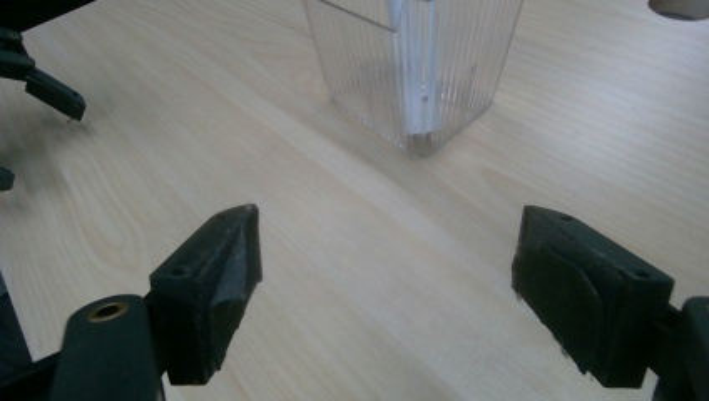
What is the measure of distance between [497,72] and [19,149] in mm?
378

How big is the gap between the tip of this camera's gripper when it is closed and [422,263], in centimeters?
9.6

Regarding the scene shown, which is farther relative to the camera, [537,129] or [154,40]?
[154,40]

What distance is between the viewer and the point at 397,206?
22.4cm

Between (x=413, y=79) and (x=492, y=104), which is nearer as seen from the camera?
(x=413, y=79)

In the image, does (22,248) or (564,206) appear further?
(22,248)

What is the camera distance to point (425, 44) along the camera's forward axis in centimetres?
17.0

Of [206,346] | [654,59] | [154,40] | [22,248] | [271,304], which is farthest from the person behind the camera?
[154,40]

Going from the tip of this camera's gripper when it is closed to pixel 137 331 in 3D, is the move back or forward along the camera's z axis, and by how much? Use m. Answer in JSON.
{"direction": "back", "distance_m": 0.056}

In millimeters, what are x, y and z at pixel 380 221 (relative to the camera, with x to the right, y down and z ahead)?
(16, 13, 218)

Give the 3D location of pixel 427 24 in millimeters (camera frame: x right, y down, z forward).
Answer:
(33, -79, 161)

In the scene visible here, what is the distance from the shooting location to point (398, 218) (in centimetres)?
21.8

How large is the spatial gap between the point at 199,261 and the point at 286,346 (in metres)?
0.13

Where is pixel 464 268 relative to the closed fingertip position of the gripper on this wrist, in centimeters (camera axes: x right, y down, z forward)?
(5.0, 3.0, 8.3)

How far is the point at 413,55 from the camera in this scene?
18.1cm

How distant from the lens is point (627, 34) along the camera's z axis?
0.30m

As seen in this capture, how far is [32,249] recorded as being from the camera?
0.24 meters

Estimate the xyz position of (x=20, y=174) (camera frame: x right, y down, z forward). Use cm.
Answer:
(-25.9, -2.0, 28.0)

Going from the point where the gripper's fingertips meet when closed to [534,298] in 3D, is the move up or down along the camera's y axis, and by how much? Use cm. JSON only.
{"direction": "down", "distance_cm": 1.7}

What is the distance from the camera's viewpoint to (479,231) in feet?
0.68

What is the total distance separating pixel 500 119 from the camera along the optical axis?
25.6cm

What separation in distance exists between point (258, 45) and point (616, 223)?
324 millimetres

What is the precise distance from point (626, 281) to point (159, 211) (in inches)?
9.95

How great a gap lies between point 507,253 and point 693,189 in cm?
11.7

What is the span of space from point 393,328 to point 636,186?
16.7 centimetres

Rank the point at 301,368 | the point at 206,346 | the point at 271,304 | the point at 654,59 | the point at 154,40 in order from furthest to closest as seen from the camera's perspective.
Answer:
the point at 154,40, the point at 654,59, the point at 271,304, the point at 301,368, the point at 206,346

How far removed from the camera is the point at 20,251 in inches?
9.30
